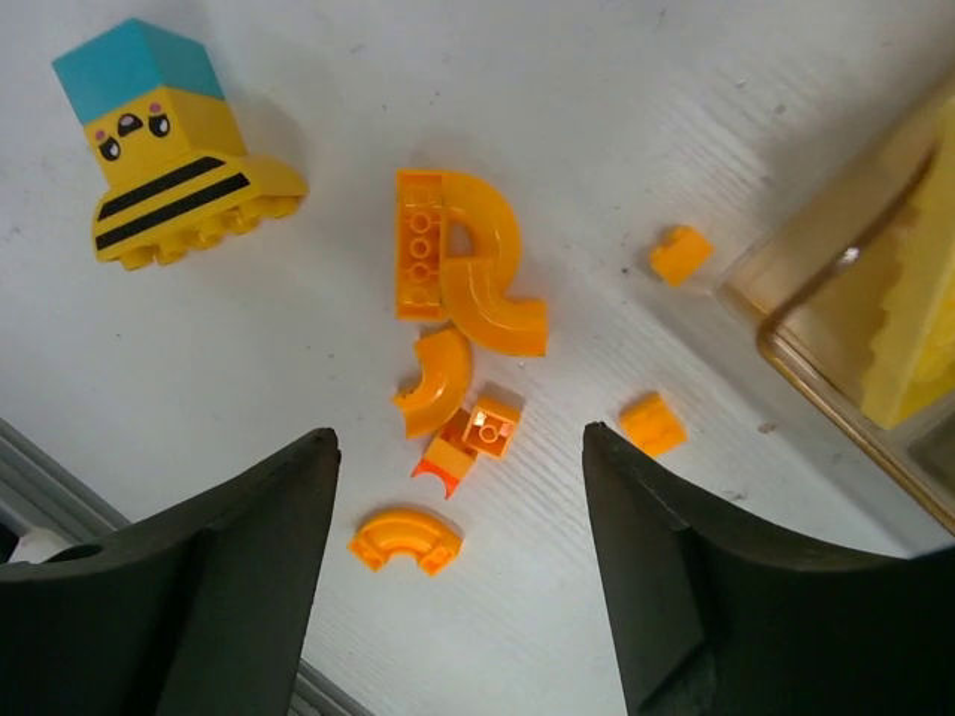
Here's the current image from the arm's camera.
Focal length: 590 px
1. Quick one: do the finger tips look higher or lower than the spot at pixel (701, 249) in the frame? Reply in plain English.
In the frame, the finger tips appear lower than the spot at pixel (701, 249).
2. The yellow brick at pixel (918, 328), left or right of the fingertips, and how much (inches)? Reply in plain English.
To line the gripper up with the yellow brick at pixel (918, 328), it needs to move 4.4 inches right.
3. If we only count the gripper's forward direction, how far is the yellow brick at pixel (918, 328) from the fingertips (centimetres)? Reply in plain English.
To be level with the yellow brick at pixel (918, 328), the gripper must still advance 1.6 centimetres.
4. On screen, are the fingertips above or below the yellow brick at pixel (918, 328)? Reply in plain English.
In the image, the fingertips are below the yellow brick at pixel (918, 328).
